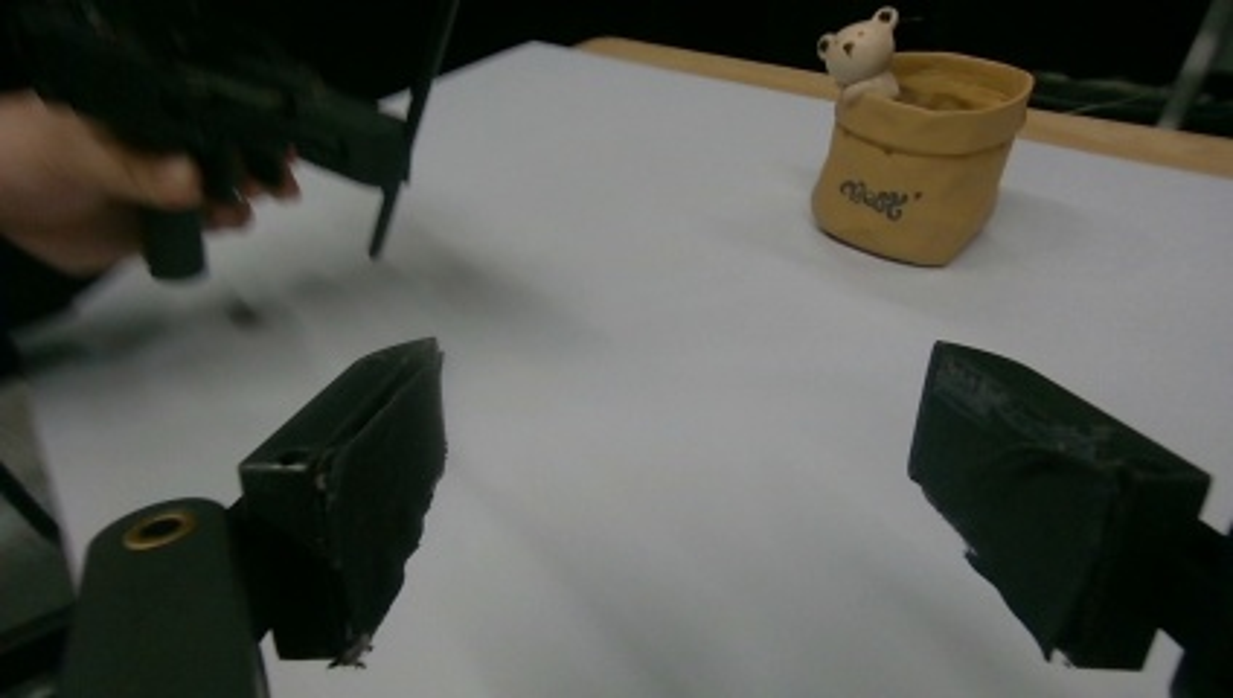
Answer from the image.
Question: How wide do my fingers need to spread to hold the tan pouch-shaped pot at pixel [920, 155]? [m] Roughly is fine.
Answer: It measures about 0.07 metres.

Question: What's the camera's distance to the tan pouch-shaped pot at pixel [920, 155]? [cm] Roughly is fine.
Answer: Roughly 27 centimetres.

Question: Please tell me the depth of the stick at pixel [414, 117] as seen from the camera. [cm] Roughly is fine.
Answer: Close to 23 centimetres.

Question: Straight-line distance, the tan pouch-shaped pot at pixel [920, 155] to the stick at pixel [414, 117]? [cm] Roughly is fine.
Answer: Around 21 centimetres.

